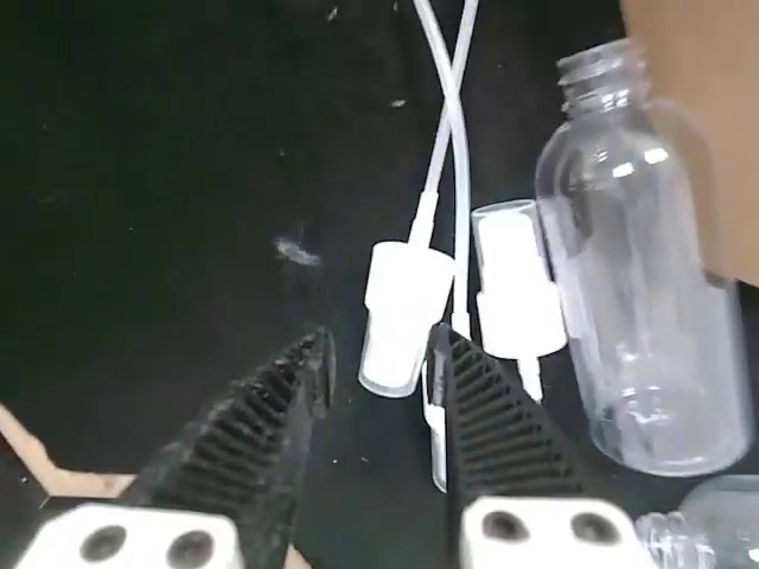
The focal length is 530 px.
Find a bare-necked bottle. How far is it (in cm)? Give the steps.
Position in the image: (652, 319)
Edges: (599, 47), (678, 476)
Size in pixels = sqrt((678 - 599)^2 + (476 - 47)^2) = 436 px
Real size ≈ 11.5 cm
Distance from the camera = focal length * real size / size in pixels = 530 * 11.5 / 436 = 14.0 cm
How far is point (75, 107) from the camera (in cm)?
14.8
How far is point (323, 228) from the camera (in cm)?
15.9
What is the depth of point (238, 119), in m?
0.151
